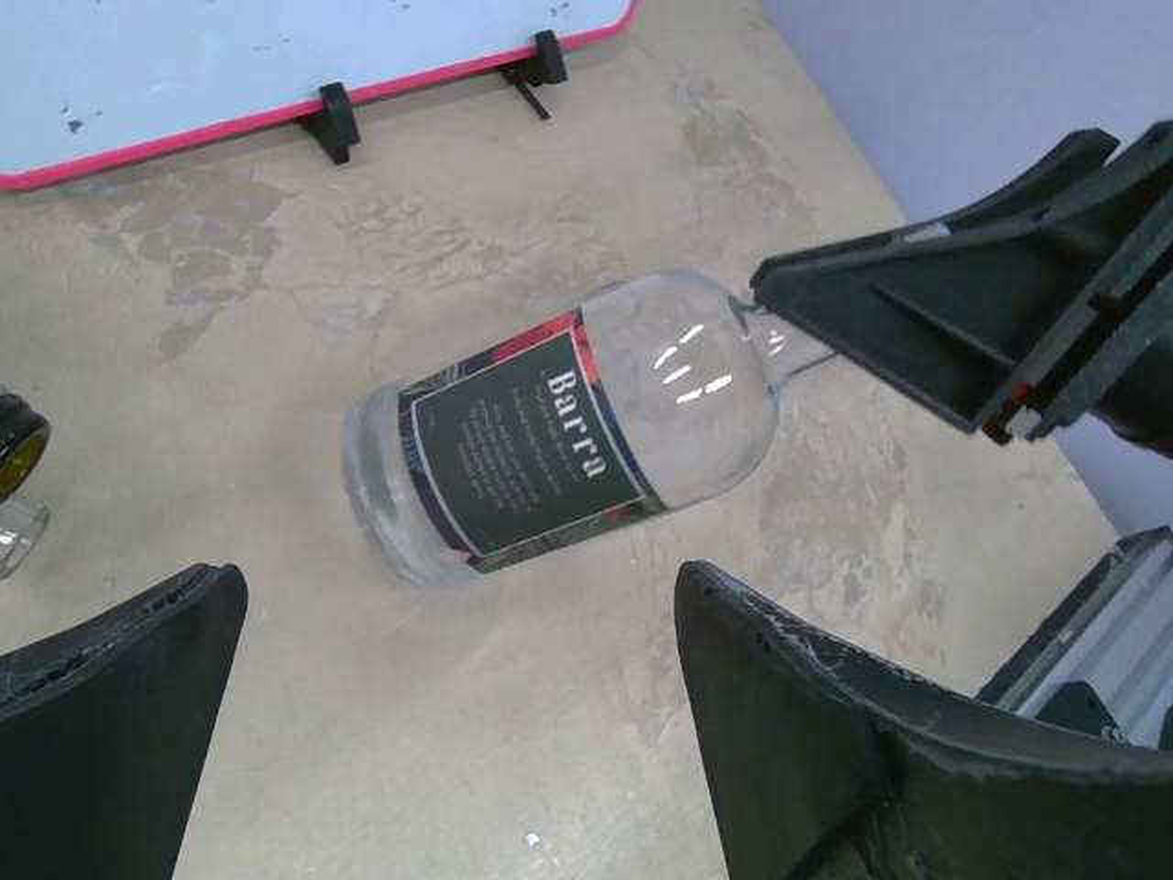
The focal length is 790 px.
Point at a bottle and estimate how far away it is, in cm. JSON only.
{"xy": [600, 422], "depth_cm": 26.1}
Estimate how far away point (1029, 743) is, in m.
0.07
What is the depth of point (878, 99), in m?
0.64
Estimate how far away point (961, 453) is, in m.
0.56
